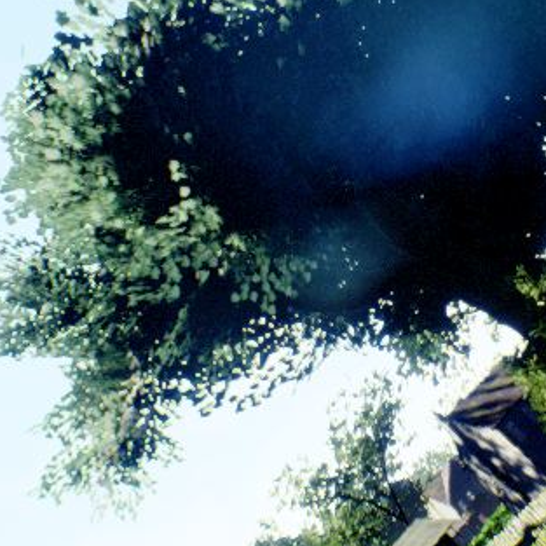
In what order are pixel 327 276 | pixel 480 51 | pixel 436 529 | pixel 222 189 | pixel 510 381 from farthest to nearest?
pixel 510 381, pixel 436 529, pixel 480 51, pixel 327 276, pixel 222 189

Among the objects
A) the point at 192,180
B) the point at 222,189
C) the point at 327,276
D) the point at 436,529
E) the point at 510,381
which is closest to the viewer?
the point at 192,180

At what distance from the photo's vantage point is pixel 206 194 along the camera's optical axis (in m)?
18.3

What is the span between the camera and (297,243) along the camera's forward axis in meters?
19.2

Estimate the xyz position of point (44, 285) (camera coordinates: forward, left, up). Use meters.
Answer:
(34.21, 12.21, -0.29)

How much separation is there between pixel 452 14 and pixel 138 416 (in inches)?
895

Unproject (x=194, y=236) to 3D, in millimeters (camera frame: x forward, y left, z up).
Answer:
(20078, 2583, 1402)

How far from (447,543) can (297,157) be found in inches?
1278

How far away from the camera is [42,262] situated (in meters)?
32.8

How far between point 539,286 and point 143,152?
16.9 meters

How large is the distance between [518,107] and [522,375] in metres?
15.2

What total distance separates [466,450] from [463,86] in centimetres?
4456

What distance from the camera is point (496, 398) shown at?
183 feet

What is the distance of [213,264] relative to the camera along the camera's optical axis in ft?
71.6

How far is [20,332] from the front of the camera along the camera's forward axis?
30.6m

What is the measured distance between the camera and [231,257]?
2045cm

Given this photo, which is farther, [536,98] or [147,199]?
[536,98]

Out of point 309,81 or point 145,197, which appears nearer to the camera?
point 145,197

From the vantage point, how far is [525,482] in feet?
172

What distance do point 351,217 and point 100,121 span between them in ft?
54.4

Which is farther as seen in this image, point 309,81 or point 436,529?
point 436,529

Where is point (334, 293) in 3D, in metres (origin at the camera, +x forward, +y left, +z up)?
(27.70, -3.06, -0.89)
